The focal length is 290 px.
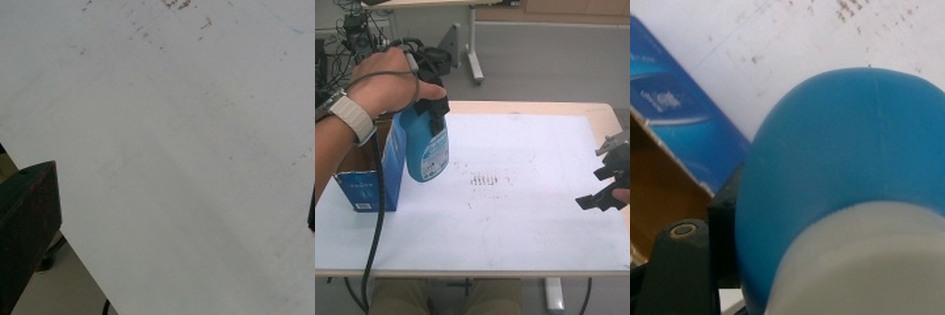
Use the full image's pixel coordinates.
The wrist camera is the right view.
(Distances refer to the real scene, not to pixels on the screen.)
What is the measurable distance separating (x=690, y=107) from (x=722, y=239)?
24.0 cm

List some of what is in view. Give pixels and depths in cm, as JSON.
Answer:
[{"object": "blue bottle", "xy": [868, 171], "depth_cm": 7.5}]

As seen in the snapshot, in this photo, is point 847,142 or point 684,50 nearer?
point 847,142

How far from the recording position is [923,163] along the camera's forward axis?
75 mm

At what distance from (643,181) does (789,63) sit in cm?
21.3

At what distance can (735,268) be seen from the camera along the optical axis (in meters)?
0.09

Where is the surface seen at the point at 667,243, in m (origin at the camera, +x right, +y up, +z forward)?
(-0.032, -0.023, 0.080)

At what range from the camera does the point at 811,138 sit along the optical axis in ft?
0.27

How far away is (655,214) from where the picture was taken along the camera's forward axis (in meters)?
0.31

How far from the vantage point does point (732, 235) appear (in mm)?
94

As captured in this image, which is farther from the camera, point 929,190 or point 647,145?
point 647,145

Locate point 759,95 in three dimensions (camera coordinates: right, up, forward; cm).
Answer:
(-3.4, 7.8, 36.2)

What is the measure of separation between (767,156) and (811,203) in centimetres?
2.0

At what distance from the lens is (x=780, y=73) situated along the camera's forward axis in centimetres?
35.3

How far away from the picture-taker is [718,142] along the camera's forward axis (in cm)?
30.5

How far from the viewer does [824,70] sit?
346mm

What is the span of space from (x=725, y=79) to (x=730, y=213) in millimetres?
296

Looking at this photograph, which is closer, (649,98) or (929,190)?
(929,190)
